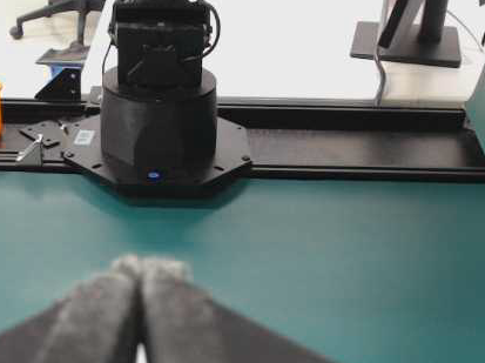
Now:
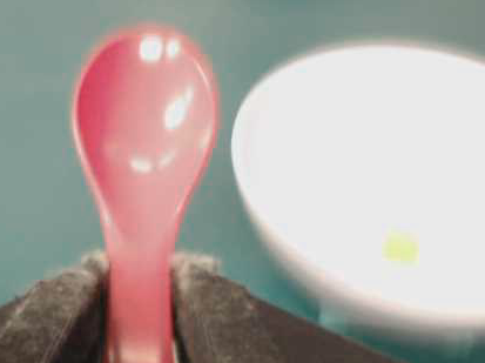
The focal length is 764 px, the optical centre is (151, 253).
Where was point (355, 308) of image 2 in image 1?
out of view
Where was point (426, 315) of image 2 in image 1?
out of view
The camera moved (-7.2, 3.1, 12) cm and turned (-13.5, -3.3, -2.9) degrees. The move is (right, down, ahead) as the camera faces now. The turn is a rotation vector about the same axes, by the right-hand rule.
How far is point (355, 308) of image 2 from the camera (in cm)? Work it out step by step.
In image 1: out of view, so can't triangulate
Depth ≈ 27.3 cm
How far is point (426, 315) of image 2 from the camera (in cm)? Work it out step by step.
In image 1: out of view, so can't triangulate
Depth ≈ 26.1 cm
